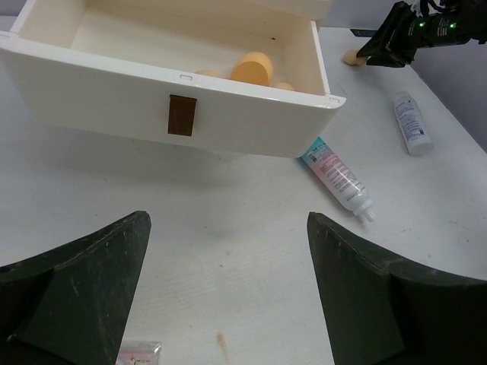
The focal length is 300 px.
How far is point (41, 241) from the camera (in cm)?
34.1
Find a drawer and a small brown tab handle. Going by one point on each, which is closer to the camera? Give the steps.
Drawer: pixel (103, 66), depth: about 20.6 cm
Small brown tab handle: pixel (181, 106), depth: about 23.0 cm
Comparison: 20.6 < 23.0
Answer: drawer
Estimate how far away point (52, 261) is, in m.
0.08
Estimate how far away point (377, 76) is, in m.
0.71
